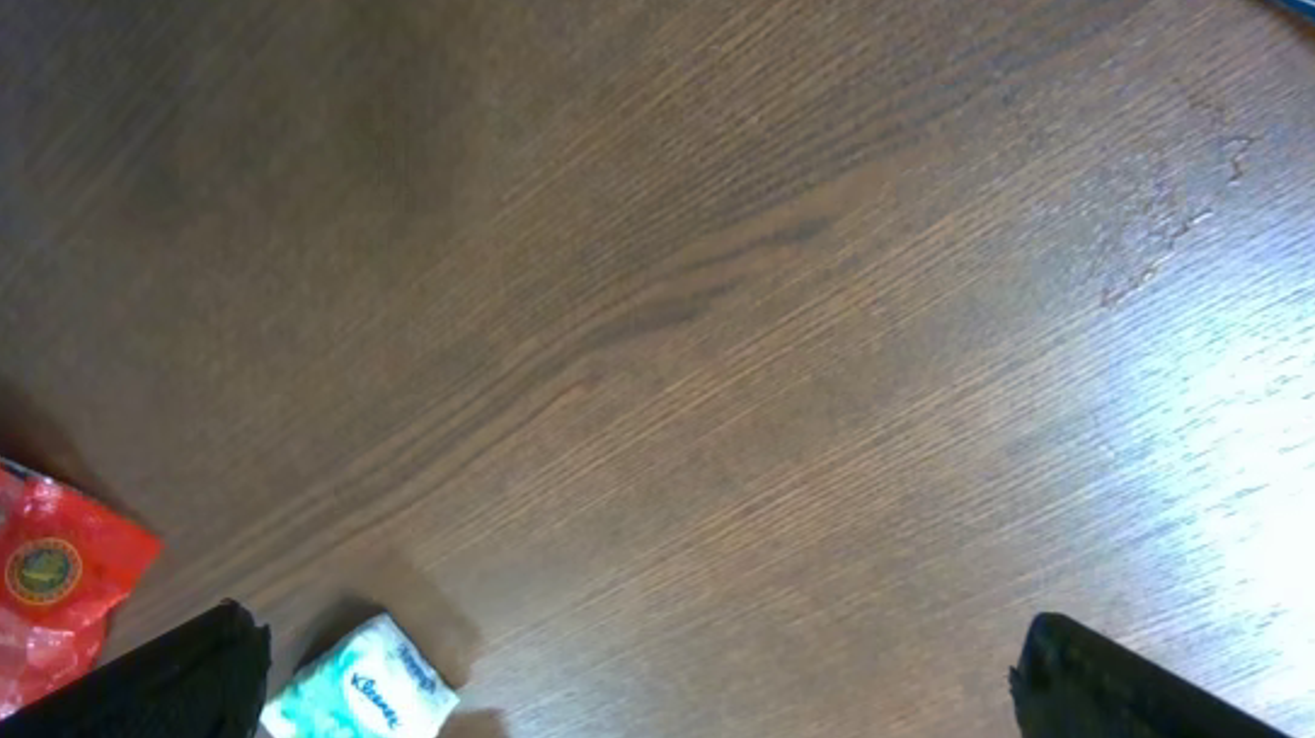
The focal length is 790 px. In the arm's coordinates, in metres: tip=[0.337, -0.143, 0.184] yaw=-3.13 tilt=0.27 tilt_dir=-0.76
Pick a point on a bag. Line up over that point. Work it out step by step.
Bag: pixel (23, 562)
Spot straight below the gripper: (747, 334)
Gap right in the image ~ -0.309 m
Gap up in the image ~ -0.110 m
Image right, in the arm's axes = (cos(yaw), sin(yaw)) = (cos(-3.13), sin(-3.13)) = (-1.000, -0.012)
Image up, in the arm's axes = (-sin(yaw), cos(yaw)) = (0.012, -1.000)
Move = gap right * image right + gap up * image up = -0.309 * (-1.000, -0.012) + (-0.110) * (0.012, -1.000) = (0.308, 0.114) m
New position = tip + move = (0.337, -0.143) + (0.308, 0.114) = (0.645, -0.029) m
Distance to move = sqrt(0.308**2 + 0.114**2) = 0.328 m
Lined up already (within 0.02 m)? 0.328 >= 0.02, so no
